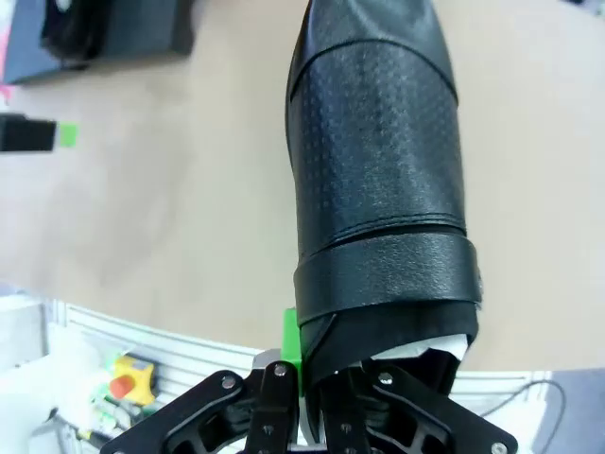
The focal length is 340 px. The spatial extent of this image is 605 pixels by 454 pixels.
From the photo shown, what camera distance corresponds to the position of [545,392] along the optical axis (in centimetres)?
48.5

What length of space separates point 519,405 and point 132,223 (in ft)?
2.398

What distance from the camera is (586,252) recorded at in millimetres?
363

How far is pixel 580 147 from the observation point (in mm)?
364

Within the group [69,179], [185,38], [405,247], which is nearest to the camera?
[405,247]

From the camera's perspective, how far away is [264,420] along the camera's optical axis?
3.14 inches

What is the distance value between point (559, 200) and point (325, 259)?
1.420 ft

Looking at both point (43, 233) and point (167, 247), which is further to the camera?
point (43, 233)

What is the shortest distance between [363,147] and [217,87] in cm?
38.8

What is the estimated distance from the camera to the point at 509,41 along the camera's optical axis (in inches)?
14.87

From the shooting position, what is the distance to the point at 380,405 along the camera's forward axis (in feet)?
0.300

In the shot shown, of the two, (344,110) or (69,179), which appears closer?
(344,110)

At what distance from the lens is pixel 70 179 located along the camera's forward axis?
470 mm

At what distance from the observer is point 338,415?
0.273 feet

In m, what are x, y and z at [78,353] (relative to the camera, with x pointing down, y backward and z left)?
(0.250, -0.583, 0.468)

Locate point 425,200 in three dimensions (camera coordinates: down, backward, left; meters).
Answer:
(-0.011, -0.107, -0.041)

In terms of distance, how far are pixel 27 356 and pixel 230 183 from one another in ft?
1.897

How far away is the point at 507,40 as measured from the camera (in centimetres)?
37.8

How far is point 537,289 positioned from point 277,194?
36.7 cm

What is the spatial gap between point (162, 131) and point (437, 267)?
0.450 m

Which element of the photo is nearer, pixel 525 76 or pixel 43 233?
pixel 525 76

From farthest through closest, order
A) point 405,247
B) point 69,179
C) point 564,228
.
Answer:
point 69,179, point 564,228, point 405,247

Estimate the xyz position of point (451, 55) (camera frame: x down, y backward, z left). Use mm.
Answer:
(-242, -391, -203)
